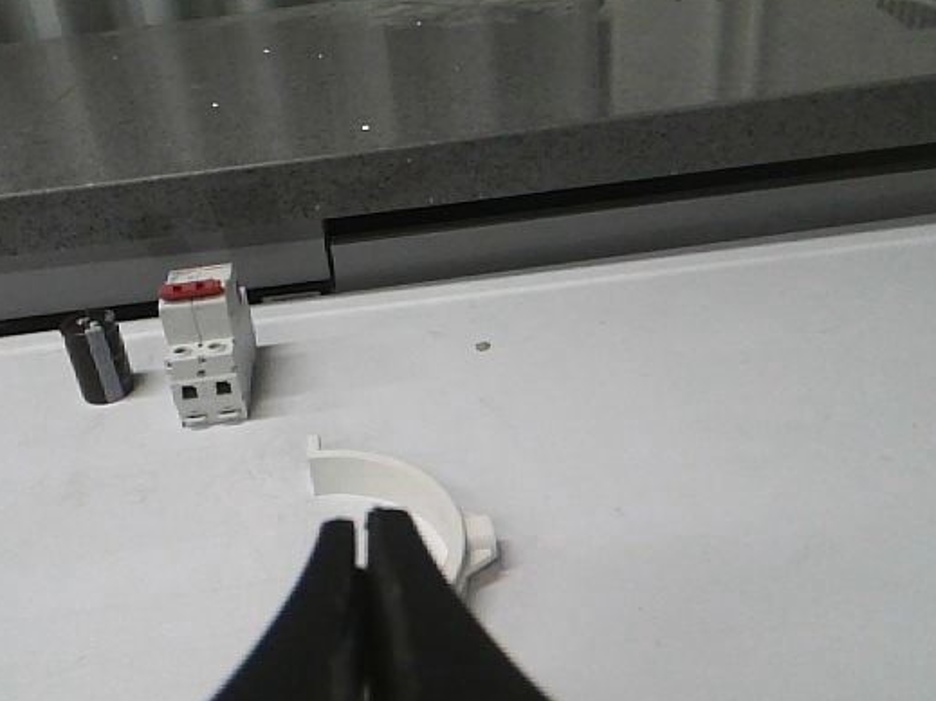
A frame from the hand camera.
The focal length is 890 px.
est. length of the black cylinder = 5.1 cm
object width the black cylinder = 2.8 cm
